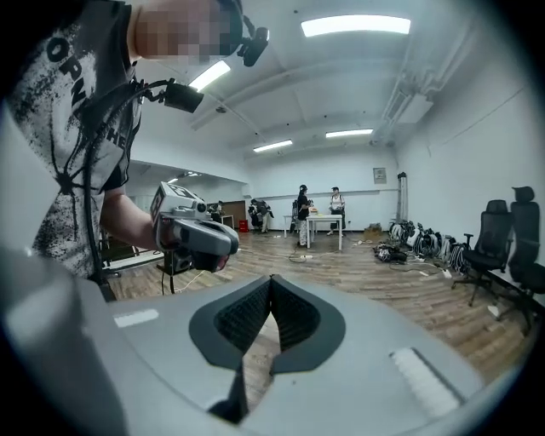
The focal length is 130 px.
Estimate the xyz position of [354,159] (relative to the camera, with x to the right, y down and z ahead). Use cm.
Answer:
(384.9, -252.7, 517.3)

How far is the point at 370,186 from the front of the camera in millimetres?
5034

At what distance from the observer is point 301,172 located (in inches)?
238.62

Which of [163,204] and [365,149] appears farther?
[365,149]

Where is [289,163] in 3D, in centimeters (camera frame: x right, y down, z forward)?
(83.5, -255.0, 621.1)

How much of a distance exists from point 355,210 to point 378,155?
9.597ft

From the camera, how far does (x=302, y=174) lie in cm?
604.6

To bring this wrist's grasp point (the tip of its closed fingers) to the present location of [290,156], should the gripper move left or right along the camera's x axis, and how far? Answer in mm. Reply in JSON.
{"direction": "right", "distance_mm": 929}

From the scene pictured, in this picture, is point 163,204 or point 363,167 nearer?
point 163,204

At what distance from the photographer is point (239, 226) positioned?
7.037 m

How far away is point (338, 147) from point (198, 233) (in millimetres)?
6870

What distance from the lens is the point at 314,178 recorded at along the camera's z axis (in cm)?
587.8

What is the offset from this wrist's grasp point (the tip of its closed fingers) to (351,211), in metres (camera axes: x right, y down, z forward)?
(3.678, -0.142, 5.345)

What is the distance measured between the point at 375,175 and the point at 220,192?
26.258 feet

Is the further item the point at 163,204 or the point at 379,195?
the point at 379,195

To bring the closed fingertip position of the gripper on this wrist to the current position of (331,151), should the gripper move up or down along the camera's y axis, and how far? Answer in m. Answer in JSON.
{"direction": "up", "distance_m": 3.036}

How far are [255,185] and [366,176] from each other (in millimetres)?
5634

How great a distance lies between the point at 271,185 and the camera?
662.7cm

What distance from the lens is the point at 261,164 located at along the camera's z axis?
21.934ft

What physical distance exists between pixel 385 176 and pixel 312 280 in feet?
19.432

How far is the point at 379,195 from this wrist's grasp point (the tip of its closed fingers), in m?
6.975

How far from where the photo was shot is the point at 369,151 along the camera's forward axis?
16.019ft

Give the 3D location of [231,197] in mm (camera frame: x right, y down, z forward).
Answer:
(-2273, -903, 6846)

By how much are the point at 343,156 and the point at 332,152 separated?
54.9cm

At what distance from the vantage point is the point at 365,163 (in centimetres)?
501.7
